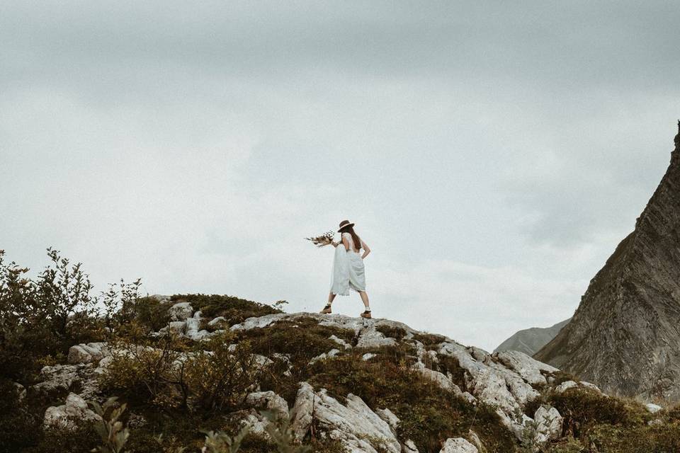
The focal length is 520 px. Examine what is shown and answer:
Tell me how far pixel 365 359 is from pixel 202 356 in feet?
20.4

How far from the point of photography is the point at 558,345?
217ft

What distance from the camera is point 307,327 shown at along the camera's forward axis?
18.4 meters

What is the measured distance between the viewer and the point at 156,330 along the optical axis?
18297mm

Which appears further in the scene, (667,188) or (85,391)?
(667,188)

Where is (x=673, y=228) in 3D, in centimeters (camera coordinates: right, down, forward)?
(3040, 23, 4772)

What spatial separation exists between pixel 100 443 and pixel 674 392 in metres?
46.4

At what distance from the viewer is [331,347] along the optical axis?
15.7m

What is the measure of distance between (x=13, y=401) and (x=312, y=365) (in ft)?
21.1

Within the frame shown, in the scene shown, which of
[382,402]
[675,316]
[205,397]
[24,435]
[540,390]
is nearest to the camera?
[24,435]

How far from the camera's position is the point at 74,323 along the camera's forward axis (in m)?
14.6

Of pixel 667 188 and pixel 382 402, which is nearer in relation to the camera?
pixel 382 402

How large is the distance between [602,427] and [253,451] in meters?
8.65

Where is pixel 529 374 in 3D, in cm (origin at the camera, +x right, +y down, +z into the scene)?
(587, 460, 1625)

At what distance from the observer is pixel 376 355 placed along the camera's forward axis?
15.0m

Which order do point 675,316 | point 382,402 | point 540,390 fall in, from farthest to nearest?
1. point 675,316
2. point 540,390
3. point 382,402

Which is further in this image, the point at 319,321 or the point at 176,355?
the point at 319,321

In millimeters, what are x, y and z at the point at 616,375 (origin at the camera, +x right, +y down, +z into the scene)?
(24240, 13067, 45938)

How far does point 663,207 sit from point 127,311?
162ft

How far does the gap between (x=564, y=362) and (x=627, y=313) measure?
478 inches

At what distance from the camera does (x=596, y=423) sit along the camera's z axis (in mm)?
12844

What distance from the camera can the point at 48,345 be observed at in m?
12.5

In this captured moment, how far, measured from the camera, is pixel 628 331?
47125 mm
